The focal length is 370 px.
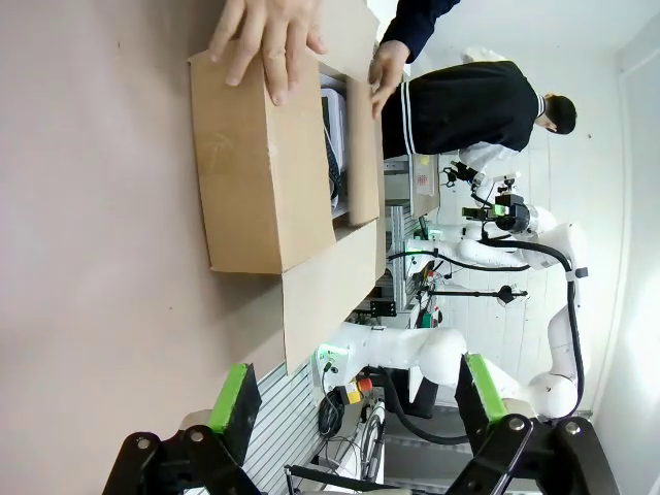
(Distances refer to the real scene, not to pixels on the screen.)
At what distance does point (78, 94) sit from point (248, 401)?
0.346 m

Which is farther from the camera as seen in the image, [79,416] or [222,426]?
[79,416]

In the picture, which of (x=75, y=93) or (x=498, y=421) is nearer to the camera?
(x=498, y=421)

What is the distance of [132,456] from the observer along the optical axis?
0.083m

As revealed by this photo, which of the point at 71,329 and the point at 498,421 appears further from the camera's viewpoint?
the point at 71,329

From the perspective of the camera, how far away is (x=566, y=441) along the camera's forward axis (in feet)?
0.253

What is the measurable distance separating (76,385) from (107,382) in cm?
4.2

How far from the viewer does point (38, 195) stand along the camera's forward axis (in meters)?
0.260

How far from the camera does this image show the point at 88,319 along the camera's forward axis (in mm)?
315

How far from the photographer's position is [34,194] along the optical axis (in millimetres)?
256

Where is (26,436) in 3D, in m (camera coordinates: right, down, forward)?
(-0.253, 0.155, 0.220)

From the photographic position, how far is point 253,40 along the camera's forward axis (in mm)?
317

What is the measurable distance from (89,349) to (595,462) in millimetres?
389

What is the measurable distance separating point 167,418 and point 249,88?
1.332 ft

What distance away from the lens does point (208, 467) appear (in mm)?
82

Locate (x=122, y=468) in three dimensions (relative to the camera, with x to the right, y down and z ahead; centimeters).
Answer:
(-5.3, 5.7, 7.9)

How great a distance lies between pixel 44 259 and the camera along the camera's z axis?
0.879 feet

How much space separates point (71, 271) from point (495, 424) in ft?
1.158

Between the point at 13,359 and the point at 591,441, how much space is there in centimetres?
36.2

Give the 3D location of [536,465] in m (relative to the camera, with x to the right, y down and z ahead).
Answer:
(0.064, 0.062, 0.086)

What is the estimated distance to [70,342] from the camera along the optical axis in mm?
290
